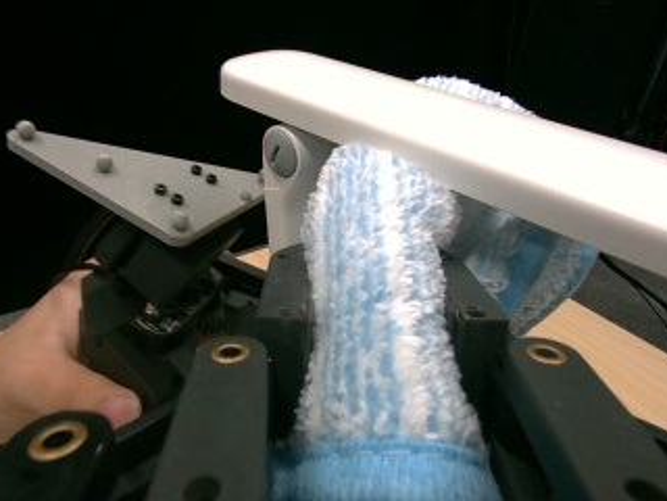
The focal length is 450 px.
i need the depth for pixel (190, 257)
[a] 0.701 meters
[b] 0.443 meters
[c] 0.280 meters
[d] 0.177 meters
d

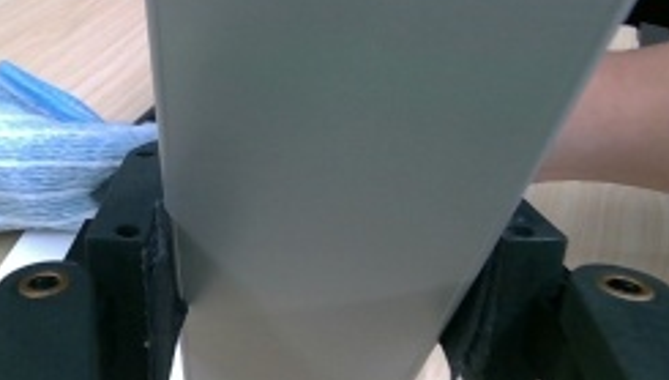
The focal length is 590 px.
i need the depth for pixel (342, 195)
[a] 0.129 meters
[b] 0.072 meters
b

